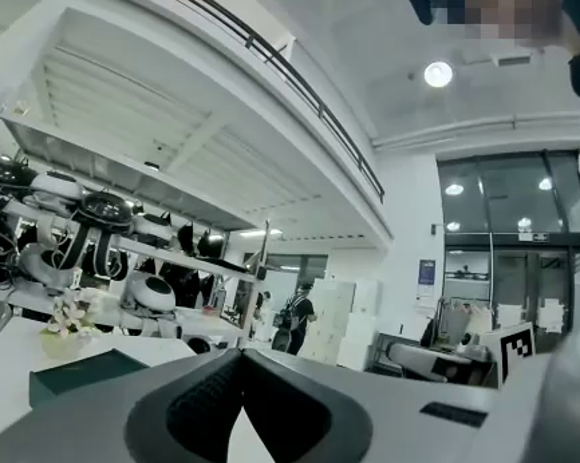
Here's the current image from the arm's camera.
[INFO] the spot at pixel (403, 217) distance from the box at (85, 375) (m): 4.71
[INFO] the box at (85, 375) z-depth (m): 0.21
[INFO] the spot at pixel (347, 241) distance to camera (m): 4.50
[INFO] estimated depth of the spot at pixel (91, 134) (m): 1.85
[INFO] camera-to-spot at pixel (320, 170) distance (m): 2.08
